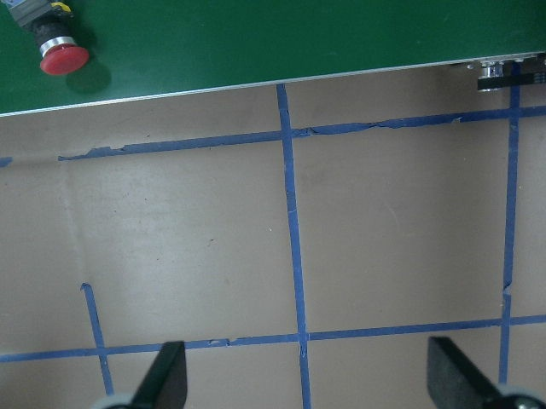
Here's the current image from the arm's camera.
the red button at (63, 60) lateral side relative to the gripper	Left.
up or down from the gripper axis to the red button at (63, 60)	Up.
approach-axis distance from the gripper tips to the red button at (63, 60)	18 cm.
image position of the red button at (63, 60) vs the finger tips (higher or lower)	Higher.
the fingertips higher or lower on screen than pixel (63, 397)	Higher.
